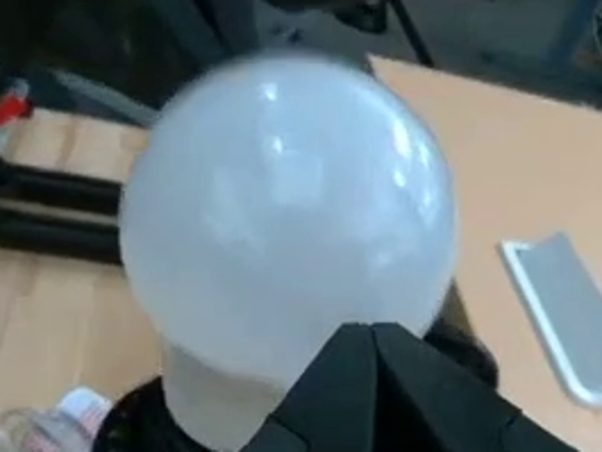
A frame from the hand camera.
viewer distance to the point at (298, 176):
126 mm.
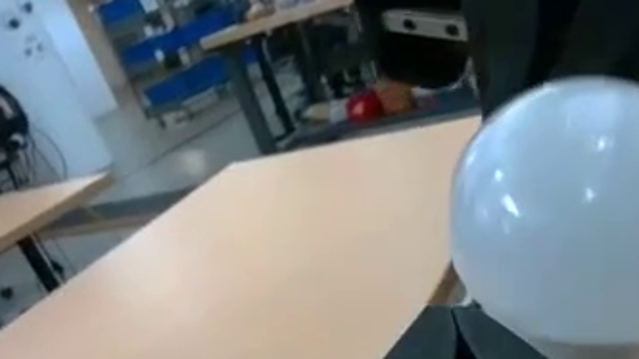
viewer distance to the lightbulb at (593, 210):
121 mm.
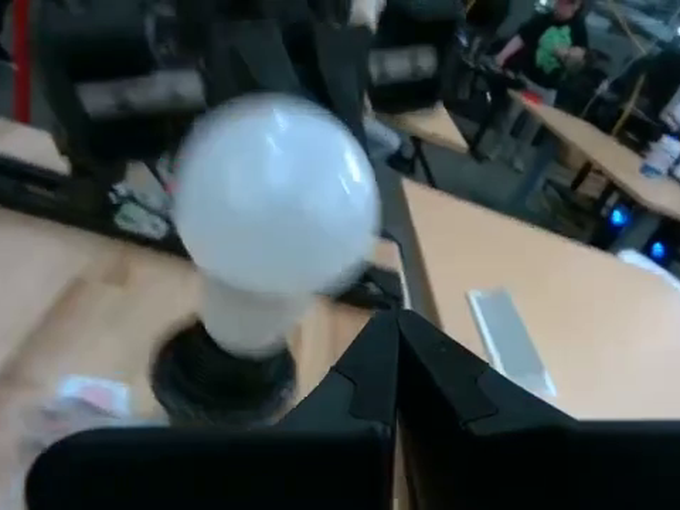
viewer distance to the bulb at (276, 199):
113 mm.
